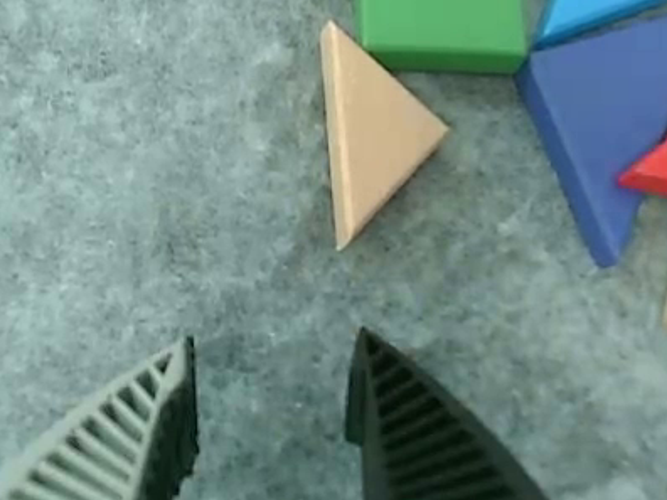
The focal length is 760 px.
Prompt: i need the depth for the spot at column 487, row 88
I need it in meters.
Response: roughly 0.172 m

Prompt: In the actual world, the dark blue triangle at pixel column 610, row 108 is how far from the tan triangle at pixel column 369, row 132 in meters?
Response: roughly 0.053 m

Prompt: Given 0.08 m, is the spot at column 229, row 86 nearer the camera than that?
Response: no

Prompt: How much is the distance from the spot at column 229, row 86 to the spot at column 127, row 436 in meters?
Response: roughly 0.085 m

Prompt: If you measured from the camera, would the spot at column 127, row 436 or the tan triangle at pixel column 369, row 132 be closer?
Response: the spot at column 127, row 436

